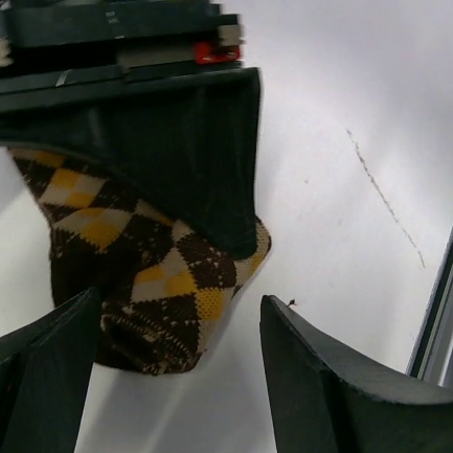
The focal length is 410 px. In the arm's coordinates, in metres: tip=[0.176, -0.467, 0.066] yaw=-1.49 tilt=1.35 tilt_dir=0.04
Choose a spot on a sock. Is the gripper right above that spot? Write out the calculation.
Sock: pixel (168, 287)
Spot straight below the gripper: (171, 325)
Gap right in the picture: about -0.002 m
Gap up in the picture: about 0.017 m
Picture right, in the arm's axes = (cos(yaw), sin(yaw)) = (cos(-1.49), sin(-1.49)) = (0.081, -0.997)
Picture up, in the arm's axes = (-sin(yaw), cos(yaw)) = (0.997, 0.081)
Move = gap right * picture right + gap up * picture up = -0.002 * (0.081, -0.997) + 0.017 * (0.997, 0.081) = (0.017, 0.003) m
Goal = tip + move = (0.176, -0.467) + (0.017, 0.003) = (0.193, -0.464) m
Length of the move = sqrt(0.017^2 + 0.003^2) = 0.017 m
Lined up (within 0.02 m)? 0.017 < 0.02, so yes
